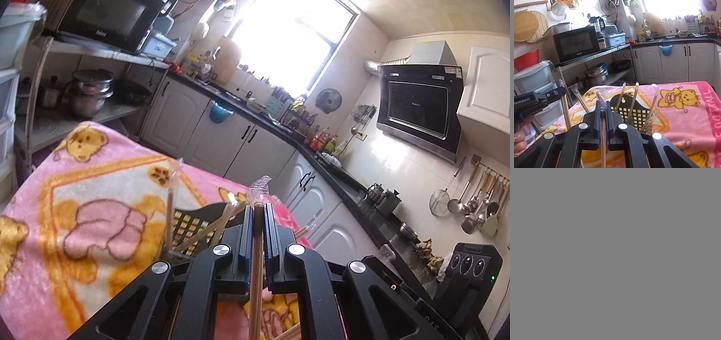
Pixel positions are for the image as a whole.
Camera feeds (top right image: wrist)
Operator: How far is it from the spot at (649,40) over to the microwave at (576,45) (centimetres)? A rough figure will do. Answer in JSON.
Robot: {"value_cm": 113}
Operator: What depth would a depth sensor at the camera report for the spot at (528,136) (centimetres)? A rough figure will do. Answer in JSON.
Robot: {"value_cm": 62}
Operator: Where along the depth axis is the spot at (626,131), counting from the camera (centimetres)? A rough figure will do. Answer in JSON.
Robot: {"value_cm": 8}
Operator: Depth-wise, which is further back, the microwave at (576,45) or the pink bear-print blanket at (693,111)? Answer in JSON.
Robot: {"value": "microwave"}
